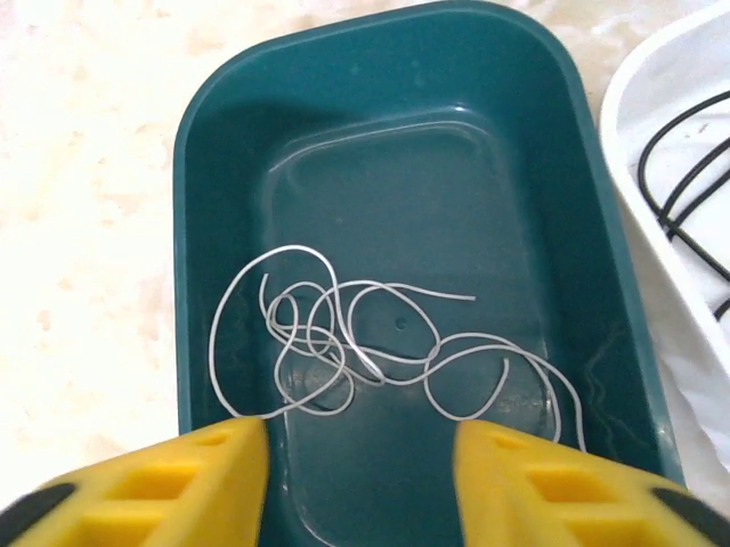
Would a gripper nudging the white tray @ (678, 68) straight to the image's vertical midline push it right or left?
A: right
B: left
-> B
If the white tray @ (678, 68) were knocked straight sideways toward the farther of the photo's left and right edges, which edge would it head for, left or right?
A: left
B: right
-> A
